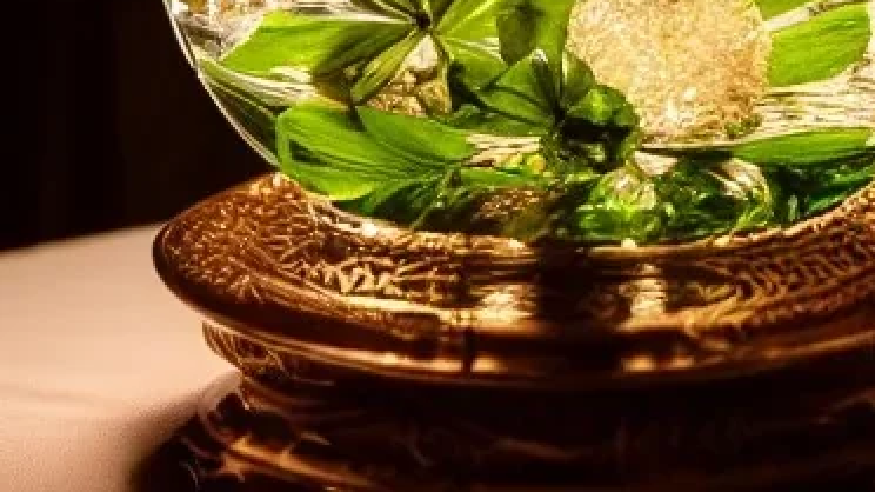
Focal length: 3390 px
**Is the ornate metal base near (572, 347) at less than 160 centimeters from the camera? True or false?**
true

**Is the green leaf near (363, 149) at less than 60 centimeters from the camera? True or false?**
false

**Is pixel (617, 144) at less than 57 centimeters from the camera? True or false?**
false

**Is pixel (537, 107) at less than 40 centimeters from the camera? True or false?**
false

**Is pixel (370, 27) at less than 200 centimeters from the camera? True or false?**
true

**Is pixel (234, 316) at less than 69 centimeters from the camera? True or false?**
false

